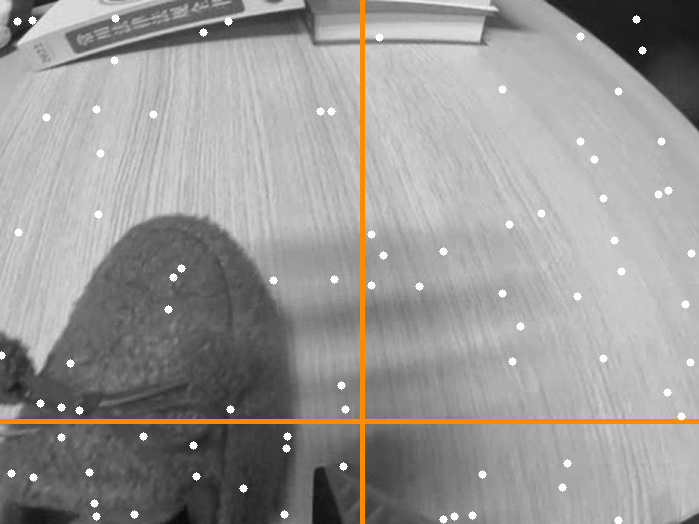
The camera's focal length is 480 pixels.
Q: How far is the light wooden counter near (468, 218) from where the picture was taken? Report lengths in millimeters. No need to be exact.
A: approximately 255mm
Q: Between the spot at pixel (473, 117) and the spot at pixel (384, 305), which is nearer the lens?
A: the spot at pixel (384, 305)
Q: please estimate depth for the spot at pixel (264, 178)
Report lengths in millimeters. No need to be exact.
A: approximately 262mm
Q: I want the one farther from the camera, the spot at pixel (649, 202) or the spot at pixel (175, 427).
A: the spot at pixel (649, 202)
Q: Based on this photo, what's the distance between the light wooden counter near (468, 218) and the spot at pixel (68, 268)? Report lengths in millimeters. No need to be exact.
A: approximately 211mm
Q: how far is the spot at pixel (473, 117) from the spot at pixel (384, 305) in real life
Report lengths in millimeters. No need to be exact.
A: approximately 178mm
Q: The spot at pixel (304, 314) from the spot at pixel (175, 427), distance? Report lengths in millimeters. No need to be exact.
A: approximately 95mm
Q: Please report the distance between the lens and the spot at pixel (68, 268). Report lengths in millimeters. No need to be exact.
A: approximately 216mm
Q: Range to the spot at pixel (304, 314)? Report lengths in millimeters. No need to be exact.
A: approximately 211mm
